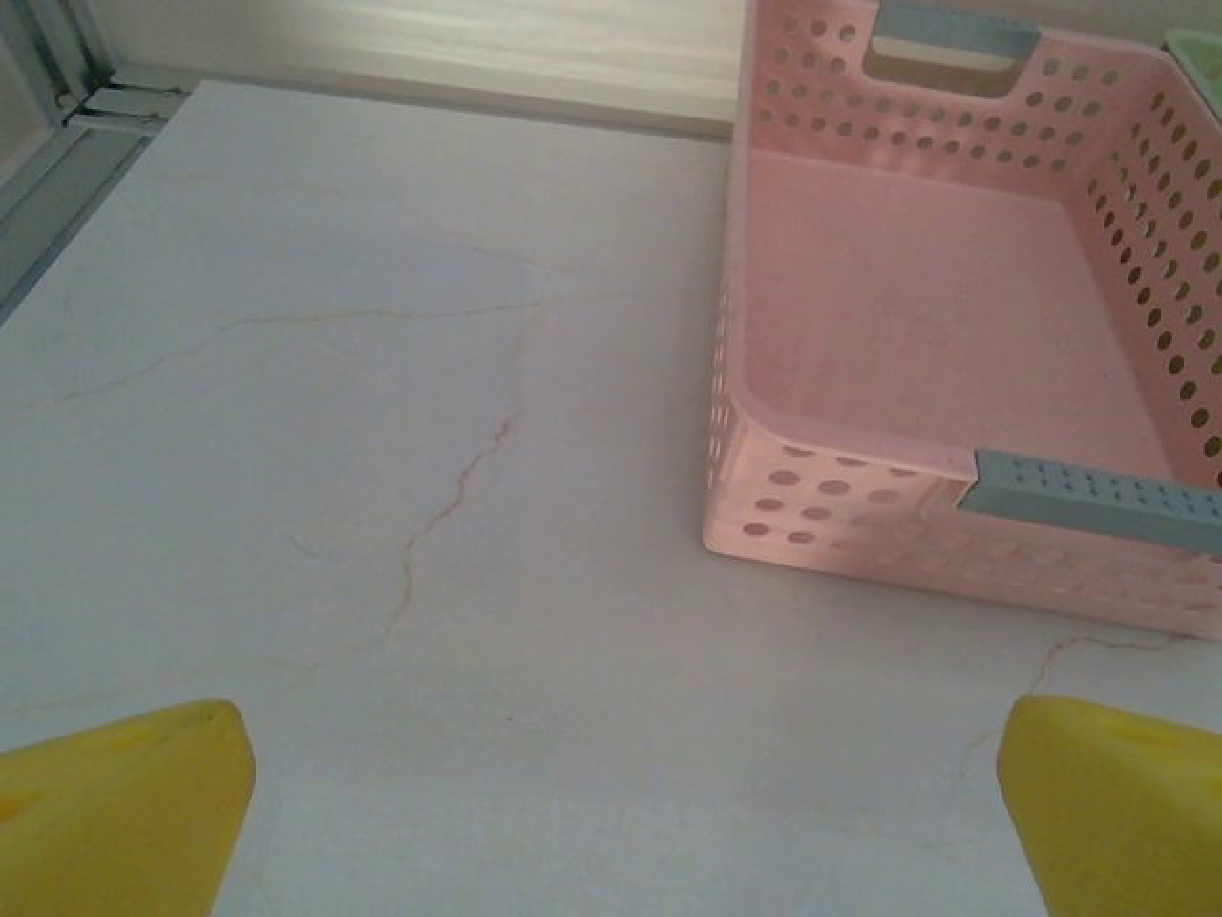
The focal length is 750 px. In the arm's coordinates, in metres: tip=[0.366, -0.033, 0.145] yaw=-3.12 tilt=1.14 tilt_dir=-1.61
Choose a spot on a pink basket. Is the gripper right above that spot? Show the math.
Pink basket: pixel (802, 478)
Going straight down, the gripper lands at: (563, 909)
Offset right in the image ≈ 0.060 m
Offset up in the image ≈ 0.098 m
Image right, in the arm's axes = (cos(yaw), sin(yaw)) = (cos(-3.12), sin(-3.12)) = (-1.000, -0.022)
Image up, in the arm's axes = (-sin(yaw), cos(yaw)) = (0.022, -1.000)
Move = offset right × image right + offset up × image up = 0.060 × (-1.000, -0.022) + 0.098 × (0.022, -1.000) = (-0.058, -0.099) m
New position = tip + move = (0.366, -0.033) + (-0.058, -0.099) = (0.308, -0.132) m
Distance to move = √((-0.058)² + (-0.099)²) = 0.115 m
Lined up (within 0.02 m)? 0.115 ≥ 0.02, so no
